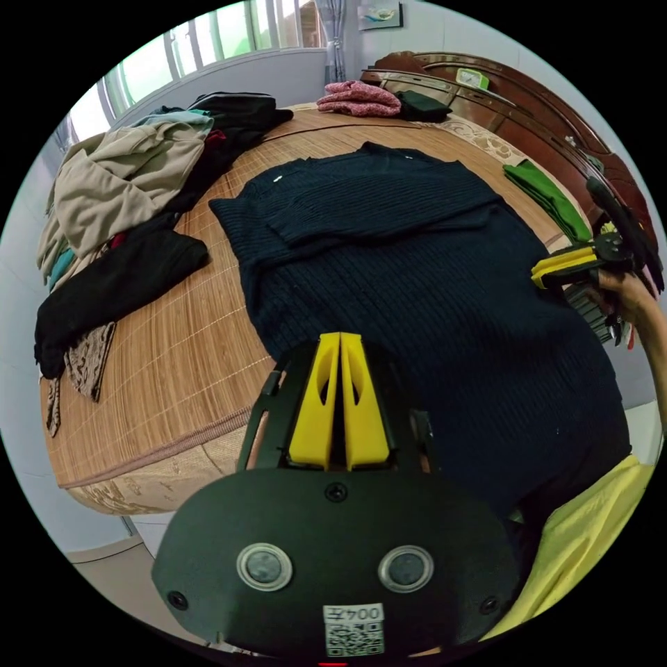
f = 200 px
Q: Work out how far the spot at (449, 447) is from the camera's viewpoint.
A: 13.5 cm
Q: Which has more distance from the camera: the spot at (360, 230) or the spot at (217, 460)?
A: the spot at (360, 230)
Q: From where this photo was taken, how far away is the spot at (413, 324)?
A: 16.6 cm
